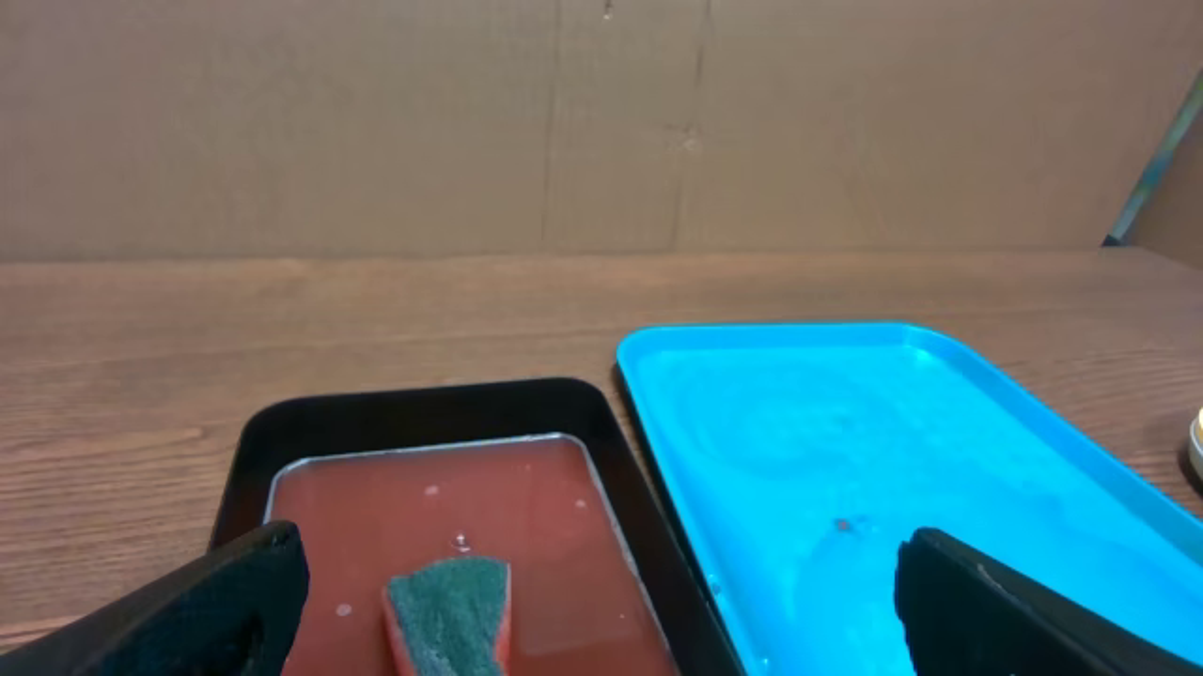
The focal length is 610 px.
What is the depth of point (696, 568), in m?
0.289
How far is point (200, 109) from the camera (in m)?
0.493
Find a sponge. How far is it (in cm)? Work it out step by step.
Pixel: (444, 601)
Endpoints: (386, 616), (508, 616)
Size in the image = 508 - 386 = 122 px
True size ~ 4.8 cm
Distance = focal length * true size / size in the image = 610 * 4.8 / 122 = 24.0 cm
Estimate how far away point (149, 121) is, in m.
0.487
